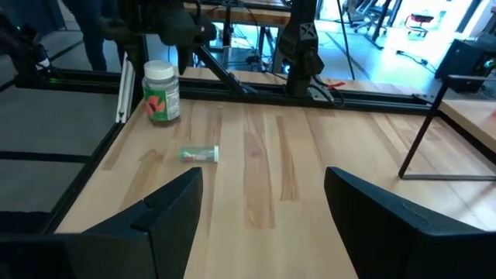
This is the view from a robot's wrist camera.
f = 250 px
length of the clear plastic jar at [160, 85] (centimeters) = 12
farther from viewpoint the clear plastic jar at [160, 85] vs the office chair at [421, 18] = office chair
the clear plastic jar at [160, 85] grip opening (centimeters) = 6
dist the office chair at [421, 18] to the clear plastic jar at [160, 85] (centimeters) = 515
